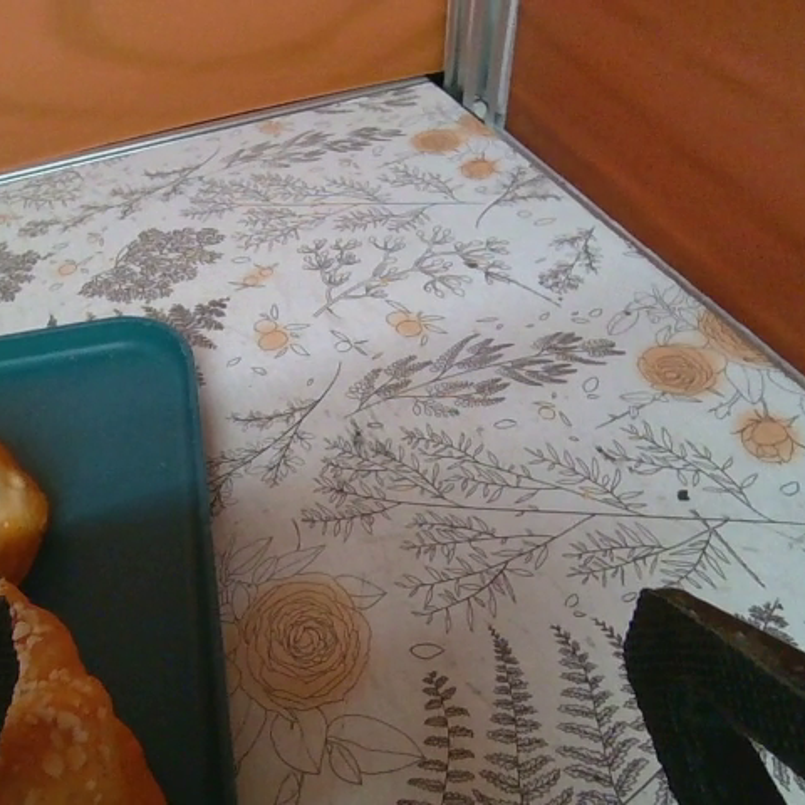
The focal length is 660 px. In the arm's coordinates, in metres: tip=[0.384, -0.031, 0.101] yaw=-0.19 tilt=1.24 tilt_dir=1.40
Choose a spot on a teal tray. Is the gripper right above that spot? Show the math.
Teal tray: at (93, 403)
Where the gripper would land: (348, 792)
Error right in the image ≈ -0.093 m
Error up in the image ≈ 0.135 m
Image right, in the arm's axes = (cos(yaw), sin(yaw)) = (cos(-0.19), sin(-0.19)) = (0.982, -0.189)
Image up, in the arm's axes = (-sin(yaw), cos(yaw)) = (0.189, 0.982)
Move = error right · image right + error up · image up = -0.093 · (0.982, -0.189) + 0.135 · (0.189, 0.982) = (-0.066, 0.150) m
New position = tip + move = (0.384, -0.031) + (-0.066, 0.150) = (0.318, 0.119) m
Distance to move = √((-0.066)² + 0.150²) = 0.164 m
Lined up (within 0.02 m)? 0.164 ≥ 0.02, so no
